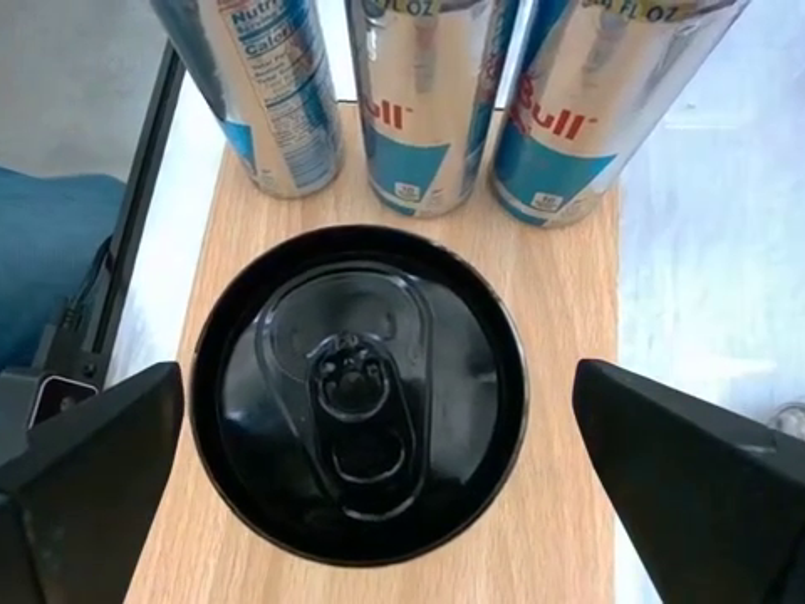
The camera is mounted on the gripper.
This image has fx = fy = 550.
Question: Looking down from my wrist, is the can at pixel (614, 52) off to my left?
Answer: Nope

Question: Along the approach vector, what's the offset from the TCP to the can at pixel (614, 52) (meters)? Roughly is fine.
Answer: 0.06 m

Question: From the hand camera, give the can at pixel (614, 52)'s vertical offset from the gripper centerline. In meters, please. Roughly is fine.
Answer: Up 0.07 m

